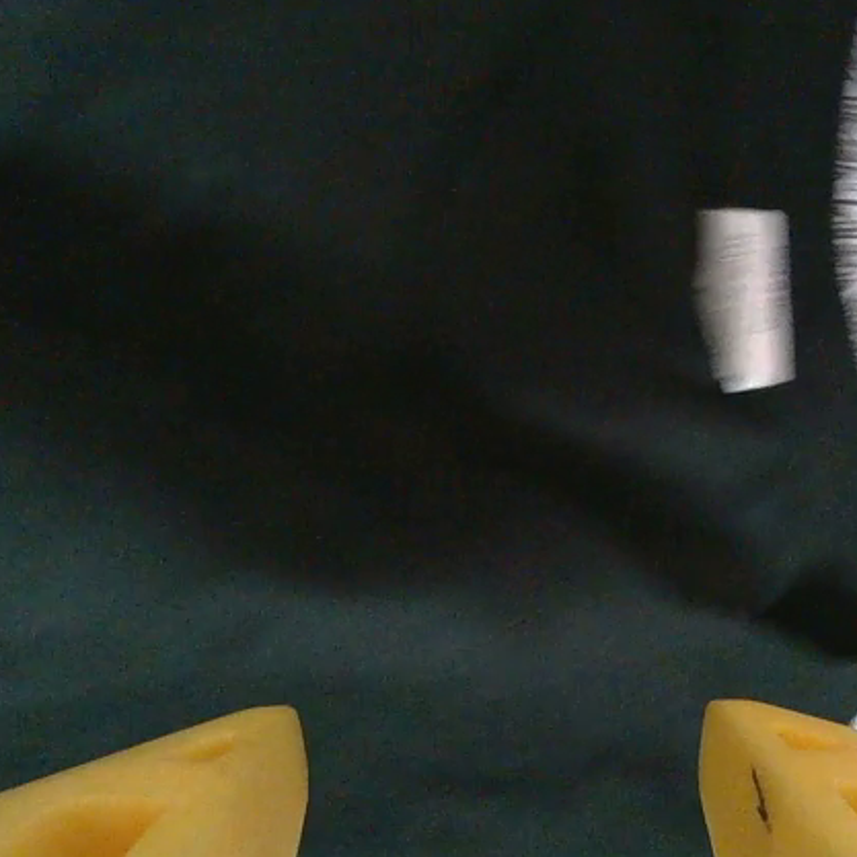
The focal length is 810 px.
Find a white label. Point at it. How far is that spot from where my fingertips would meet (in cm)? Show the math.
Where the fingertips would meet: at (505, 742), depth ≈ 9.3 cm
White label: at (742, 299), depth ≈ 16.5 cm
Ahead = object depth − fingertip depth = 16.5 − 9.3 = 7.2 cm
Right of the fingertips ≈ 5.0 cm
Down from the fingertips ≈ -6.4 cm
Distance = √(ahead² + right² + down²) = √(7.2² + 5.0² + (-6.4)²) = 10.9 cm
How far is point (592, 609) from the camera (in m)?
0.165
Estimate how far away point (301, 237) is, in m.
0.153
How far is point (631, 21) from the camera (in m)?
0.154
